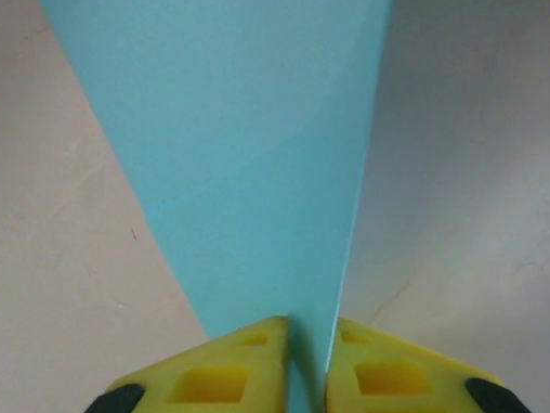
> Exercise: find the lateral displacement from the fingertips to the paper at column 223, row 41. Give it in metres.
left: 0.019
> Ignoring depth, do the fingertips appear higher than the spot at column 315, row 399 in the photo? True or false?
True.
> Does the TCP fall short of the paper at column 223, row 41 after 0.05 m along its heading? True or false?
False.
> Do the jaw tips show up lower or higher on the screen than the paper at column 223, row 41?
Lower.
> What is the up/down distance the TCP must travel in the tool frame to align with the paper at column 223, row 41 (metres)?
up: 0.058
